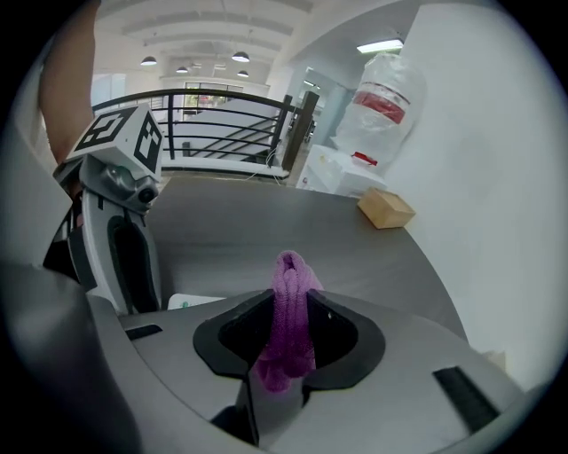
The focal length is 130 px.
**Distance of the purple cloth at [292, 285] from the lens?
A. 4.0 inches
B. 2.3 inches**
A

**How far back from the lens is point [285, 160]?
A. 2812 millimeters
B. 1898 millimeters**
B

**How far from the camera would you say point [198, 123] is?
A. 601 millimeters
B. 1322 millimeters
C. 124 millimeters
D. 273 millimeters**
B

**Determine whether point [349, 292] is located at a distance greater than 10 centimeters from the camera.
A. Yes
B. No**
A

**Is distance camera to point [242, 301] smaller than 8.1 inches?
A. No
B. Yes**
B

